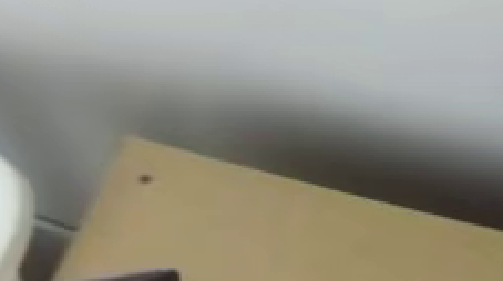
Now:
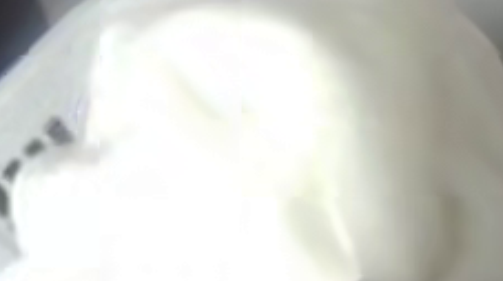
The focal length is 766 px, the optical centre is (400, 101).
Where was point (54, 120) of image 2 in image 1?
out of view
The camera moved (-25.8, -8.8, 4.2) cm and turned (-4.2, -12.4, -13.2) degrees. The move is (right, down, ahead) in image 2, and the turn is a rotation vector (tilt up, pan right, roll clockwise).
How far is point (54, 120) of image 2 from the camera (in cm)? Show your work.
In image 1: out of view, so can't triangulate
Depth by eye ≈ 48.6 cm
